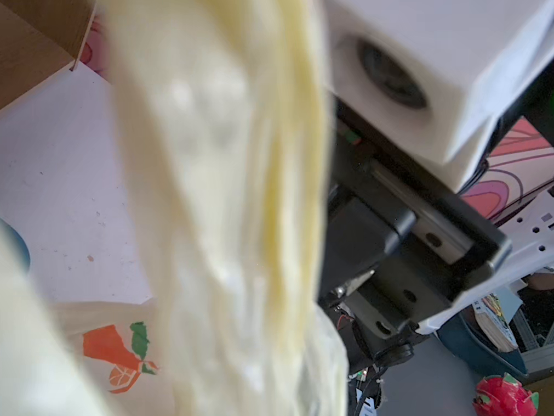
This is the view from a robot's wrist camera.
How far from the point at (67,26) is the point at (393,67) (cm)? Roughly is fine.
Approx. 61 centimetres
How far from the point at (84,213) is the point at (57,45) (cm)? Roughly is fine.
Approx. 28 centimetres
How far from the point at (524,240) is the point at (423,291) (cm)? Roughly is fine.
Approx. 31 centimetres
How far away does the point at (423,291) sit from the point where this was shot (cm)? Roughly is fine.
Approx. 14 centimetres
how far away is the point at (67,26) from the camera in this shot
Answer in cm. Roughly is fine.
Approx. 53 centimetres
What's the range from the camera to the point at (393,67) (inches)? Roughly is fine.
Approx. 3 inches
